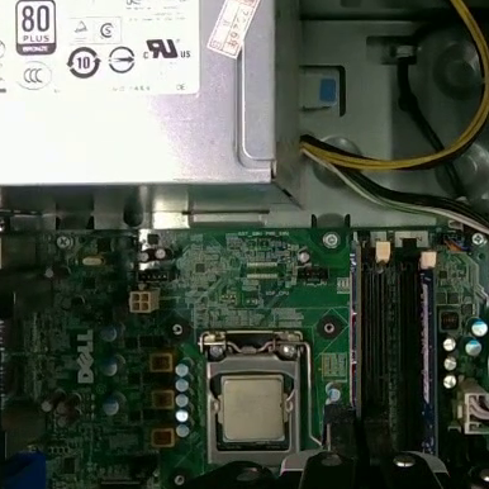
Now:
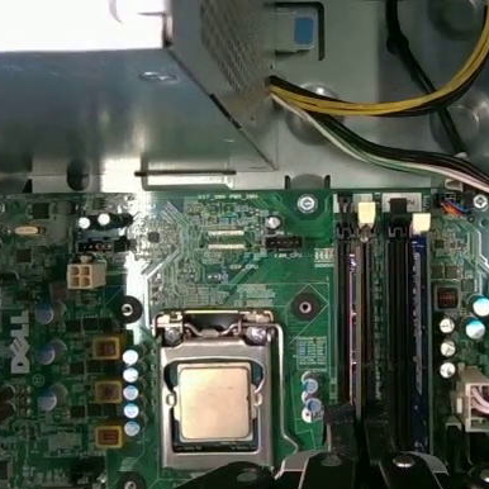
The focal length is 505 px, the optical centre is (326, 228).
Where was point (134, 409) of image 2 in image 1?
[185, 414]
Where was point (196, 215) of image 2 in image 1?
[237, 249]
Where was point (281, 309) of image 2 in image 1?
[309, 329]
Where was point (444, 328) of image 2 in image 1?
[446, 347]
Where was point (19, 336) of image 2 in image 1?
[85, 351]
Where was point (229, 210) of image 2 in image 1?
[265, 245]
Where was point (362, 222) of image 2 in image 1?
[379, 258]
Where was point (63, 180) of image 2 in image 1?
[121, 217]
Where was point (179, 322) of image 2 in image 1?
[222, 340]
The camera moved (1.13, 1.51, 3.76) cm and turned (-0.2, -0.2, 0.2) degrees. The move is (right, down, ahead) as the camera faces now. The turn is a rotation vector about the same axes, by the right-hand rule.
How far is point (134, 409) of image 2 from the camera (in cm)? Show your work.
Same point in image 1: (185, 414)
Lens distortion: small
Corrected for the turn = (185, 414) rotated by (0.2, 0.2, -0.2) degrees = (188, 412)
Disparity in x = 188 − 134 = 54 px
Pixels from centre = 188 − 326 = -138 px
Depth = (focal length × move right − pixels from centre × move ahead) / disparity = (505 × 1.13 − (-138) × 3.76) / 54 = (570.65 − (-518.88)) / 54 = 1089.53 / 54 = 20.2 cm
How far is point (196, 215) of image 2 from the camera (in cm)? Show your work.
Same point in image 1: (237, 249)
Lens distortion: small
Corrected for the turn = (237, 249) rotated by (0.2, 0.2, -0.2) degrees = (239, 248)
Disparity in x = 239 − 196 = 43 px
Pixels from centre = 239 − 326 = -87 px
Depth = (focal length × move right − pixels from centre × move ahead) / disparity = (505 × 1.13 − (-87) × 3.76) / 43 = (570.65 − (-327.12)) / 43 = 897.77 / 43 = 20.9 cm
